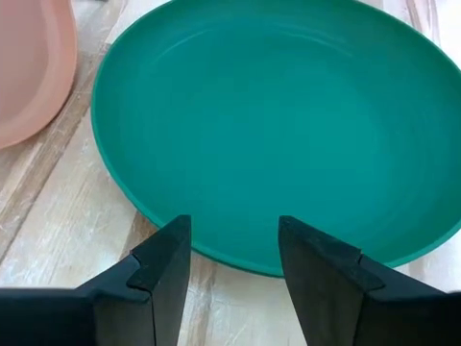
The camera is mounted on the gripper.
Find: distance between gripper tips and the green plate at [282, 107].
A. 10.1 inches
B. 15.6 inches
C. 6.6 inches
C. 6.6 inches
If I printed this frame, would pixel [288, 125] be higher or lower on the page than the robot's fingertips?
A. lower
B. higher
B. higher
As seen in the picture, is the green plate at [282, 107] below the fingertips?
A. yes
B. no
B. no
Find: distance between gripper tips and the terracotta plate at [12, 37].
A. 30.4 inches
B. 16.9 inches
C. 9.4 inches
C. 9.4 inches
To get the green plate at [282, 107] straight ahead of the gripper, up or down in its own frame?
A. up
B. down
A. up
